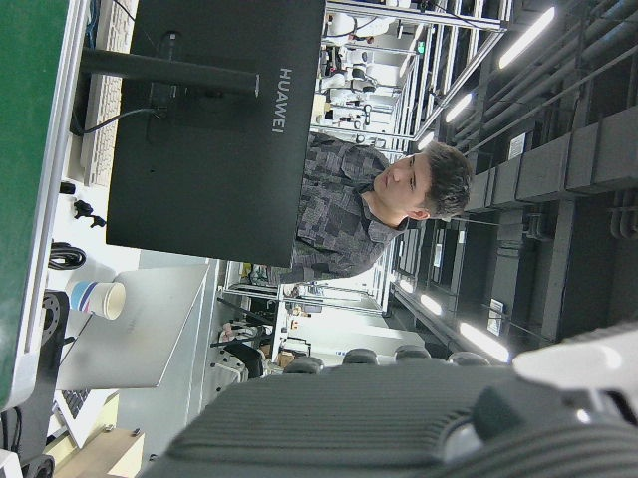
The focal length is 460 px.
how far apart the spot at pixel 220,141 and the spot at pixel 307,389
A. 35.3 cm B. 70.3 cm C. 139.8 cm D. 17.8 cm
B. 70.3 cm
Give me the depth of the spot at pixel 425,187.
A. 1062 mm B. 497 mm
A. 1062 mm
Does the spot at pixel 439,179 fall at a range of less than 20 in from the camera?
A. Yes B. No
B. No
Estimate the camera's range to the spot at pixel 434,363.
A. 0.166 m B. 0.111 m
B. 0.111 m
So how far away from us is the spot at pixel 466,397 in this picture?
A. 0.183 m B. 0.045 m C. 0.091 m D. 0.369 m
C. 0.091 m
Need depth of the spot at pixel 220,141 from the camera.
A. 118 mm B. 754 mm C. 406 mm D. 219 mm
B. 754 mm
